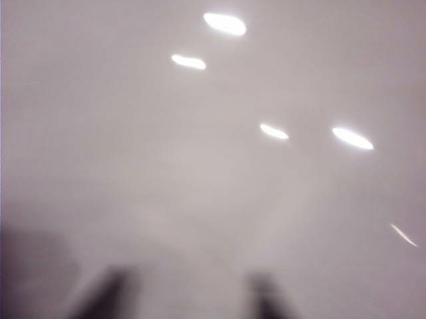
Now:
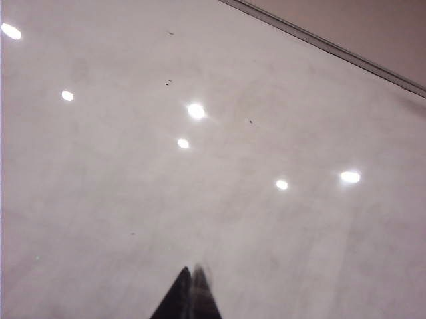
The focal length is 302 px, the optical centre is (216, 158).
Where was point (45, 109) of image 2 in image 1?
out of view
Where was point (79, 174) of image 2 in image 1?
out of view
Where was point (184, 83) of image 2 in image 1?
out of view
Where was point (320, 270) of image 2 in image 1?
out of view
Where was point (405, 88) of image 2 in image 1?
out of view
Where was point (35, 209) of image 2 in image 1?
out of view
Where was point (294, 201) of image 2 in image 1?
out of view
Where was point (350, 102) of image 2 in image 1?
out of view
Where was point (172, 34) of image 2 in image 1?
out of view
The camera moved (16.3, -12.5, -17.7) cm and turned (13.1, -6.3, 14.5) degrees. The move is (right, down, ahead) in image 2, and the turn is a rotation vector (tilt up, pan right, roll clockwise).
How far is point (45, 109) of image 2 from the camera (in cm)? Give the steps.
Match in image 1: out of view, so can't triangulate
Depth ≈ 35.6 cm
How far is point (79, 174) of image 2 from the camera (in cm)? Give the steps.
Match in image 1: out of view, so can't triangulate
Depth ≈ 35.1 cm
